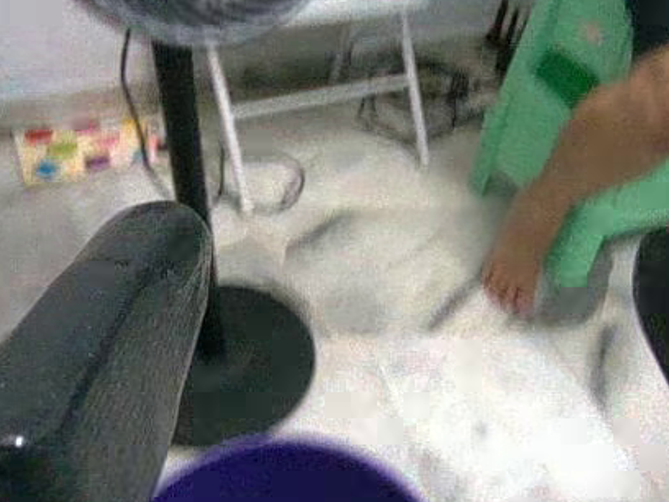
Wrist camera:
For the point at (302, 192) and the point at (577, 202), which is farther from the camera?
It would be the point at (302, 192).
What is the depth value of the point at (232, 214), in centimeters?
Estimated at 120.4 centimeters.
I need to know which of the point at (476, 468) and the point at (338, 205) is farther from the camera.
The point at (338, 205) is the more distant one.
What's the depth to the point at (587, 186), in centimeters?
Its depth is about 89.1 centimeters.
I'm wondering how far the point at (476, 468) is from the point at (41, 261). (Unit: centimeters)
Roughly 73.0 centimeters in a straight line.
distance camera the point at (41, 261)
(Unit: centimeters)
Around 109.0 centimeters.
